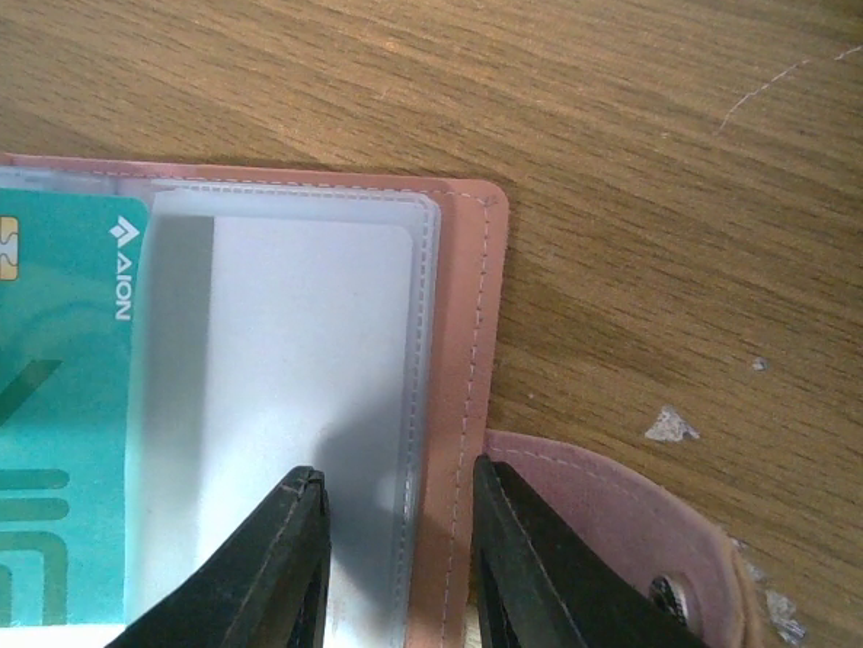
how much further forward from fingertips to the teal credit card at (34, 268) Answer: 20 mm
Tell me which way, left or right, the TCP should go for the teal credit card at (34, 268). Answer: Left
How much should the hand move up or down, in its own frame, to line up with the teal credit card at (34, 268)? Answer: 33 mm up
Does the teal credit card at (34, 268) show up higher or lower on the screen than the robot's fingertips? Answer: Higher
